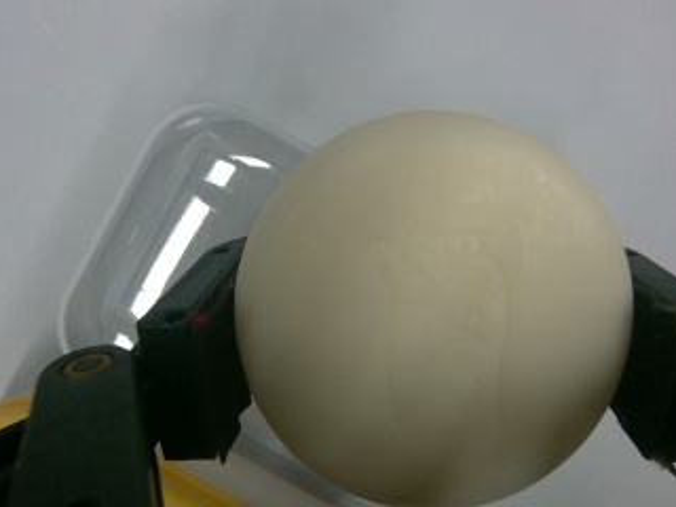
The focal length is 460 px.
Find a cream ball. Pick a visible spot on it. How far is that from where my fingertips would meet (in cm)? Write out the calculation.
Where the fingertips would meet: pixel (417, 279), depth ≈ 11.2 cm
Cream ball: pixel (434, 286), depth ≈ 6.9 cm
Forward = object depth - fingertip depth = 6.9 - 11.2 = -4.3 cm
Right of the fingertips ≈ -0.2 cm
Down from the fingertips ≈ -0.2 cm
Distance = √(forward² + right² + down²) = √((-4.3)² + (-0.2)² + (-0.2)²) = 4.3 cm
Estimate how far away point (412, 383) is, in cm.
7.1
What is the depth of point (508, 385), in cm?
7.1
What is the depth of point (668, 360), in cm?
7.0
